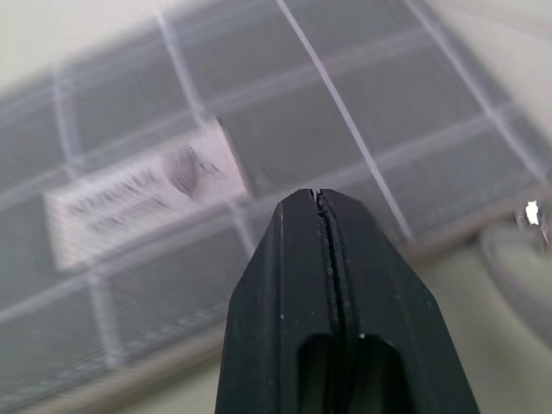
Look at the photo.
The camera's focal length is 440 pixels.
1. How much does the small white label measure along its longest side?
approx. 5.8 centimeters
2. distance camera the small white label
approx. 12.7 centimeters
